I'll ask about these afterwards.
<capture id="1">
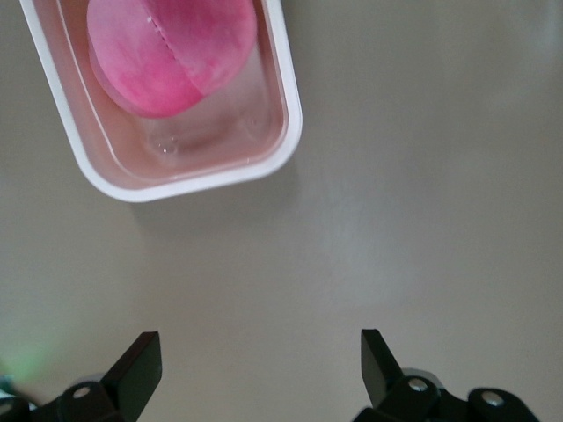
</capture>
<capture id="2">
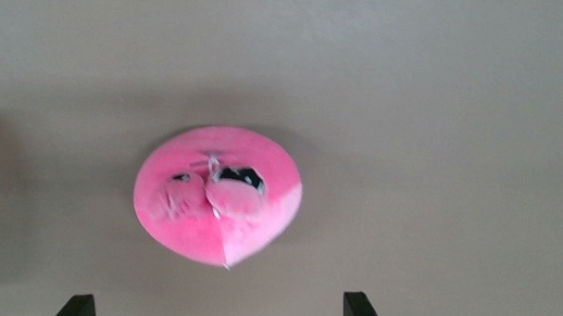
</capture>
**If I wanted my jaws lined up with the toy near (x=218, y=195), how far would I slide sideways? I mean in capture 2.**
1.3 centimetres left

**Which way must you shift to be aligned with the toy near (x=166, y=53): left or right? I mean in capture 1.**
Left

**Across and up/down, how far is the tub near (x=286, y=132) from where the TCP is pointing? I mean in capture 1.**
1.5 centimetres right, then 11.9 centimetres up

